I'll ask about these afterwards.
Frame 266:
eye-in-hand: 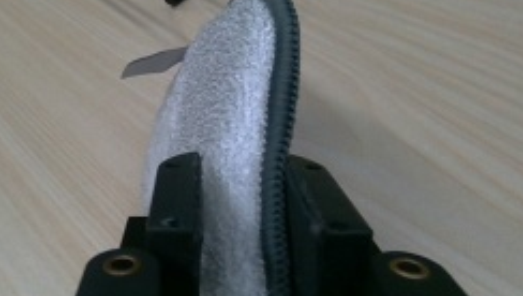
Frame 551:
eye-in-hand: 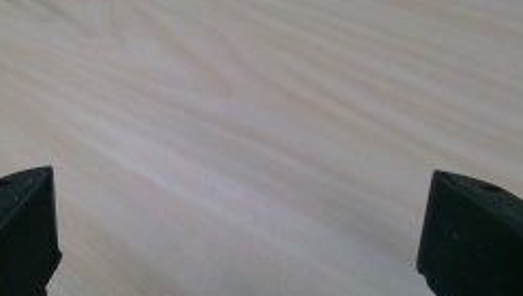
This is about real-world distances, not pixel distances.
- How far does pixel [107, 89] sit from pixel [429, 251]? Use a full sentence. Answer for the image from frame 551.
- A string stretched from pixel [429, 251] to pixel [107, 89] would measure 141 millimetres.
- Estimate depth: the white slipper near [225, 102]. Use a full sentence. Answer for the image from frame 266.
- The estimated depth of the white slipper near [225, 102] from the camera is 113 millimetres.
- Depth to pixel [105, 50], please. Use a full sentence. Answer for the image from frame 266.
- The photo places pixel [105, 50] at a depth of 229 millimetres.
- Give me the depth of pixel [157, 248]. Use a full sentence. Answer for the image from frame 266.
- The z-distance from the camera to pixel [157, 248] is 71 millimetres.
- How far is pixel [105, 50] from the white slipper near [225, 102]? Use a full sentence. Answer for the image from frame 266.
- distance from pixel [105, 50] to the white slipper near [225, 102] is roughly 140 millimetres
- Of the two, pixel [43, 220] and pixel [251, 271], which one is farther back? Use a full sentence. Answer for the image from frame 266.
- Comparing how far pixel [43, 220] and pixel [251, 271] are from the camera, the farther is pixel [43, 220].
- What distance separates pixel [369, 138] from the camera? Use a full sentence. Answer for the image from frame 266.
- From where the picture was taken, pixel [369, 138] is about 195 millimetres away.
